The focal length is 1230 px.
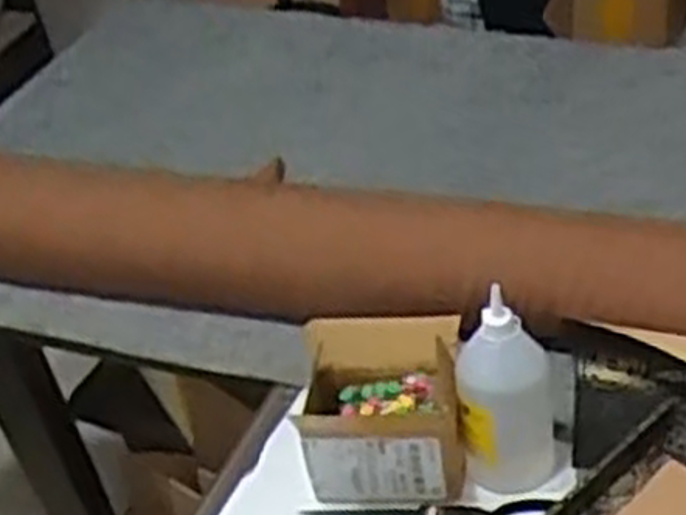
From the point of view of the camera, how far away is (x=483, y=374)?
960mm

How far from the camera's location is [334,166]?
160.1 cm

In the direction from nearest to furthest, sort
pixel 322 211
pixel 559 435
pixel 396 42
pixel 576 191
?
pixel 559 435
pixel 322 211
pixel 576 191
pixel 396 42

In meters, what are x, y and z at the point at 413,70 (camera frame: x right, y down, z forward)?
(0.091, -0.235, 1.573)

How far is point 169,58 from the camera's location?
1.652 m

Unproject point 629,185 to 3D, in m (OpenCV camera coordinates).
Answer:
(0.331, -0.084, 1.407)

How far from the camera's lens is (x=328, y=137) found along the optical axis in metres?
1.600

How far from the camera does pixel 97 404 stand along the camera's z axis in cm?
160.0

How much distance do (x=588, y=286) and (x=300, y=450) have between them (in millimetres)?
304

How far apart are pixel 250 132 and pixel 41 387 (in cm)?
42.0

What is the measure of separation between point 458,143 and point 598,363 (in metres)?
0.457

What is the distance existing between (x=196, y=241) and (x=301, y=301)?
12.6cm

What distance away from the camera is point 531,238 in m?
1.123

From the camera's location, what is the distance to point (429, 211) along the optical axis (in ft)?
3.772

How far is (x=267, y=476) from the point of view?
1.075 meters

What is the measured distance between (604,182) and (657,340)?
1.355ft

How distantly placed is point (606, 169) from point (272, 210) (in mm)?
418

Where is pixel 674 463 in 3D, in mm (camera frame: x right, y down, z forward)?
(266, 164, 957)

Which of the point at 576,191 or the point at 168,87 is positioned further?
the point at 168,87

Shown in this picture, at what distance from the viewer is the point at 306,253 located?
1226mm

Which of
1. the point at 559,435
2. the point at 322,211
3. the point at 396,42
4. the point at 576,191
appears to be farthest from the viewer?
the point at 396,42

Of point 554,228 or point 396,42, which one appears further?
point 396,42

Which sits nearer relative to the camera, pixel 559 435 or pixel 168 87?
pixel 559 435
